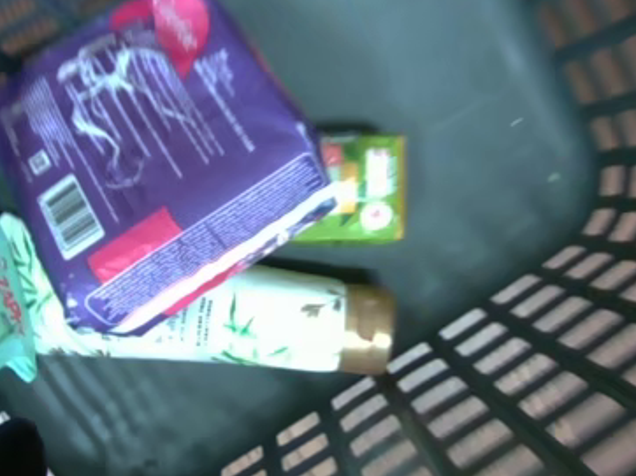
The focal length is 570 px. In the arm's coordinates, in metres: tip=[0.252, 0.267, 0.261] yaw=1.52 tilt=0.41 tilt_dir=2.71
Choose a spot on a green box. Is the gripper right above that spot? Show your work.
Green box: at (362, 157)
Where the gripper would land: (267, 283)
Offset right in the image: about 0.047 m
Offset up in the image: about 0.064 m
Image right, in the arm's axes = (cos(yaw), sin(yaw)) = (cos(1.52), sin(1.52)) = (0.051, 0.999)
Image up, in the arm's axes = (-sin(yaw), cos(yaw)) = (-0.999, 0.051)
Move = offset right * image right + offset up * image up = 0.047 * (0.051, 0.999) + 0.064 * (-0.999, 0.051) = (-0.062, 0.050) m
Goal = tip + move = (0.252, 0.267) + (-0.062, 0.050) = (0.190, 0.317) m
Length of the move = sqrt((-0.062)^2 + 0.050^2) = 0.080 m
Lined up (within 0.02 m)? 0.080 >= 0.02, so no
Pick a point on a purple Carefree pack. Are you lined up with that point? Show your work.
Purple Carefree pack: at (148, 136)
Where the gripper would land: (267, 283)
Offset right in the image: about -0.050 m
Offset up in the image: about 0.067 m
Image right, in the arm's axes = (cos(yaw), sin(yaw)) = (cos(1.52), sin(1.52)) = (0.051, 0.999)
Image up, in the arm's axes = (-sin(yaw), cos(yaw)) = (-0.999, 0.051)
Move = offset right * image right + offset up * image up = -0.050 * (0.051, 0.999) + 0.067 * (-0.999, 0.051) = (-0.069, -0.047) m
Goal = tip + move = (0.252, 0.267) + (-0.069, -0.047) = (0.183, 0.220) m
Length of the move = sqrt((-0.069)^2 + (-0.047)^2) = 0.083 m
Lined up (within 0.02 m)? 0.083 >= 0.02, so no
